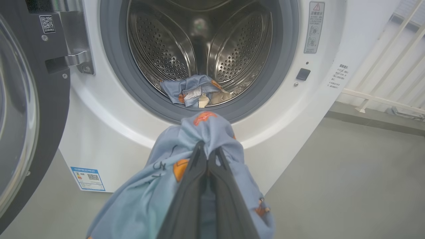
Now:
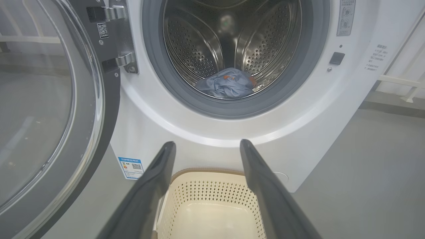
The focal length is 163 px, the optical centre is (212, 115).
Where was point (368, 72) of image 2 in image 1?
[331, 89]
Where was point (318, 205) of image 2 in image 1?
[282, 210]
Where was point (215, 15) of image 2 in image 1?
[188, 17]
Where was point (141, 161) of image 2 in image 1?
[99, 172]
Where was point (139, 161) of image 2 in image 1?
[96, 171]
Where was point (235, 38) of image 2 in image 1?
[208, 43]
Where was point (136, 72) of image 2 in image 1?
[91, 73]
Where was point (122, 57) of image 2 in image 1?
[73, 55]
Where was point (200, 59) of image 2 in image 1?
[171, 61]
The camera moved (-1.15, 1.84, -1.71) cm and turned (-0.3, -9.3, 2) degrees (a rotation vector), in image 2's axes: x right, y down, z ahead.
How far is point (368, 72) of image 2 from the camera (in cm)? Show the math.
Match in image 1: (331, 89)
Lens distortion: too large to triangulate
Depth ≈ 29.0 cm
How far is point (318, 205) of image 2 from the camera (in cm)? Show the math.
Match in image 1: (282, 210)
Lens distortion: small
Corrected for the turn = (282, 210) rotated by (0.3, 9.3, -2) degrees = (319, 214)
Shift in y = 214 - 205 = 9 px, too small to triangulate
Depth ≈ 52.6 cm
